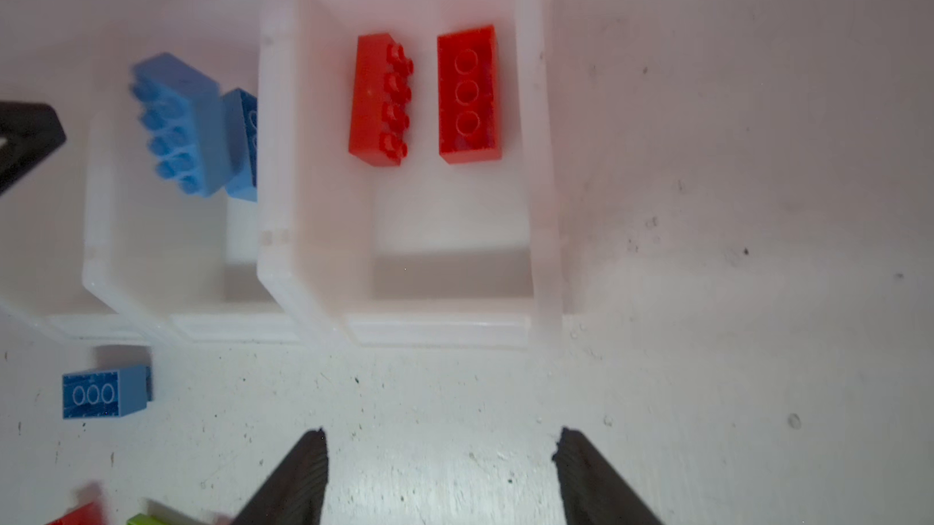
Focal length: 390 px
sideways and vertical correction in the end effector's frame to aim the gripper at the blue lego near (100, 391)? 25 centimeters left / 14 centimeters down.
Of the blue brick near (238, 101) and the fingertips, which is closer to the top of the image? The blue brick near (238, 101).
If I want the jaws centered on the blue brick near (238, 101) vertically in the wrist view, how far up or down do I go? 5 centimeters up.
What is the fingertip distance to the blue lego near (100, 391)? 32 centimeters.
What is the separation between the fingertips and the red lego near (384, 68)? 18 centimeters.
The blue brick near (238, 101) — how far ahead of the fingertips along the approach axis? 19 centimeters.
